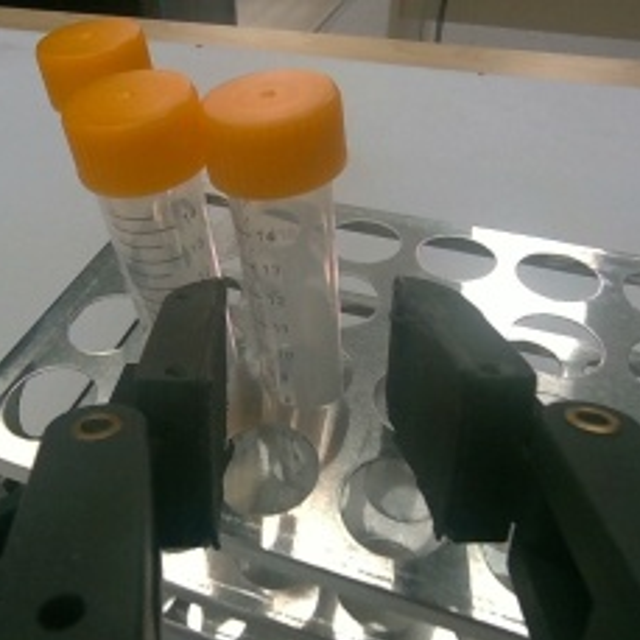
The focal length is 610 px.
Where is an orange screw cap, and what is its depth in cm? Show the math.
Pixel: (135, 115)
Edge pixels: (70, 150), (202, 116)
Apparent span = √((202 − 70)² + (150 − 116)²) = 136 px
Physical span ≈ 2.0 cm
Distance = focal length × physical span / apparent span = 610 × 2.0 / 136 = 9.0 cm
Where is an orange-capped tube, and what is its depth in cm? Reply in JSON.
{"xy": [275, 110], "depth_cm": 8.3}
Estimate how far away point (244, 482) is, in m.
0.095
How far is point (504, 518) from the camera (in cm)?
8.0
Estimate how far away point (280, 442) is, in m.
0.109
